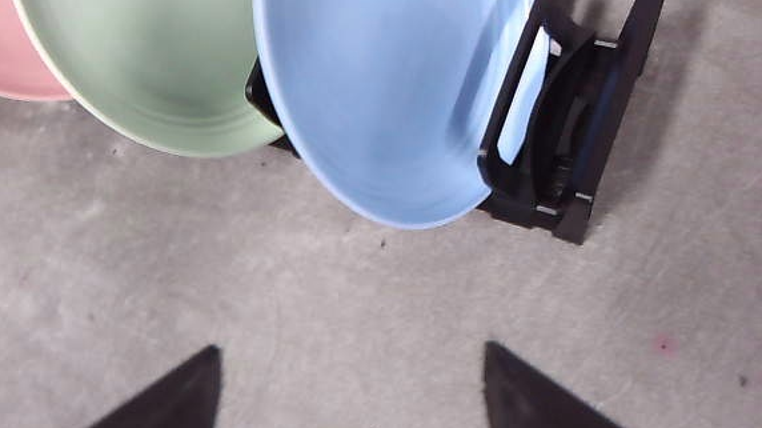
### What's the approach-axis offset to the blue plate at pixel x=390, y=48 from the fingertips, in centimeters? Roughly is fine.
20

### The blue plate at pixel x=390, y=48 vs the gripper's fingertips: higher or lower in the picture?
higher

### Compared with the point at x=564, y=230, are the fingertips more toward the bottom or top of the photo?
bottom

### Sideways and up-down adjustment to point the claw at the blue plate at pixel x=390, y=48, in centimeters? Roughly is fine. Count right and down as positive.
(+2, -4)

